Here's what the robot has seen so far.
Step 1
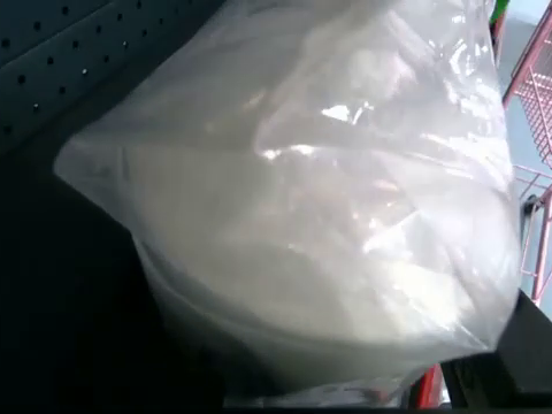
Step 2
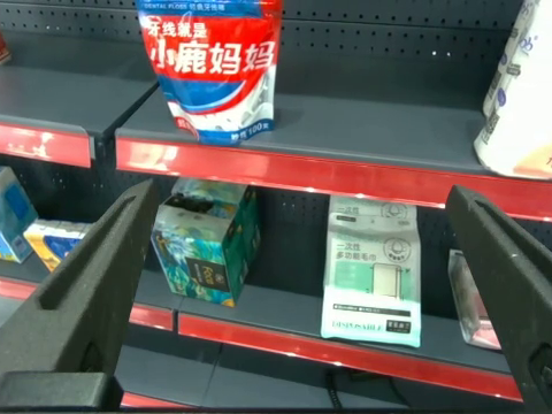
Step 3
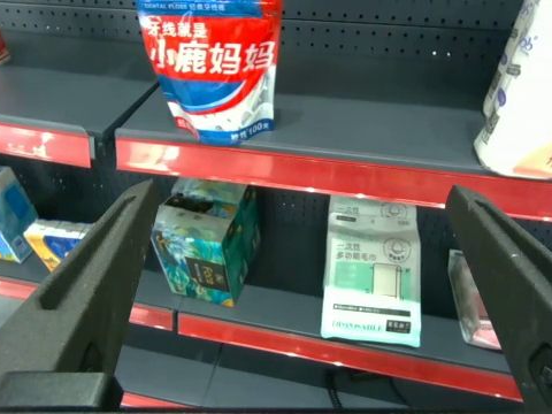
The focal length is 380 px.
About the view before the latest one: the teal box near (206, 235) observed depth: 0.576m
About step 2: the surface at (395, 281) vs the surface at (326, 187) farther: the surface at (395, 281)
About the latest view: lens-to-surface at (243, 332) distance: 0.650m
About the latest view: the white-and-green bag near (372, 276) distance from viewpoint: 0.655m
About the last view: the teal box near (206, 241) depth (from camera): 0.572m
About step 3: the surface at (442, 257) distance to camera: 0.776m
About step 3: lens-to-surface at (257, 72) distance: 0.385m
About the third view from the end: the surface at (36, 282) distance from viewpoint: 0.205m
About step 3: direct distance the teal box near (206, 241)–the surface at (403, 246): 0.347m
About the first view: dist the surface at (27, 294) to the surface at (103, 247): 0.044m
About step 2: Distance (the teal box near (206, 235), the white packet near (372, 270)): 0.293m
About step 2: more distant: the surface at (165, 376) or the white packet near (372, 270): the surface at (165, 376)
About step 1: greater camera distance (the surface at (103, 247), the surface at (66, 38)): the surface at (66, 38)
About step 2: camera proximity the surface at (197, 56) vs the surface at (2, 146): the surface at (197, 56)
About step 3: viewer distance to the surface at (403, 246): 0.673m
